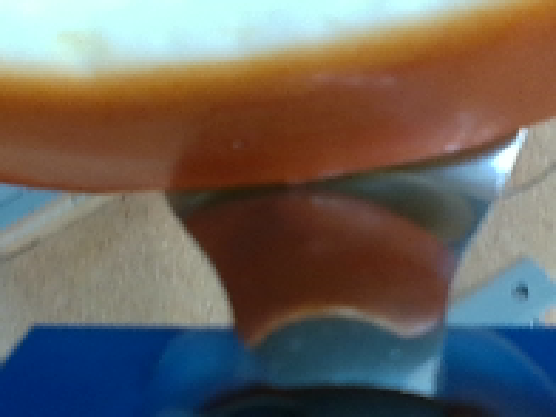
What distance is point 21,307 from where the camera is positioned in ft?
1.352

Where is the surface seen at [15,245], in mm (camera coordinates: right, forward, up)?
(-128, 419, -18)

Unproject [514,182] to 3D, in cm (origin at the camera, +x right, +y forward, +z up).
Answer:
(11.7, 43.7, 1.2)

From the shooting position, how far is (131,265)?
1.382 ft

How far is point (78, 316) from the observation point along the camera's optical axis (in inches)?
16.17

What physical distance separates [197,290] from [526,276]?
0.513ft

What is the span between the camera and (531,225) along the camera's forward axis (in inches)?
16.91

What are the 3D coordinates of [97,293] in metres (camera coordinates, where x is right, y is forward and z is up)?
(-0.087, 0.415, -0.041)

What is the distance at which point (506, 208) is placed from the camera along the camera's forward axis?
0.432 meters

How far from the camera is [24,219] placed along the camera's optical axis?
1.336 ft

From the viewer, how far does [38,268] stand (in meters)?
0.420

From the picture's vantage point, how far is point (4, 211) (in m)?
0.361

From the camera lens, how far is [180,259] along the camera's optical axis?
423mm
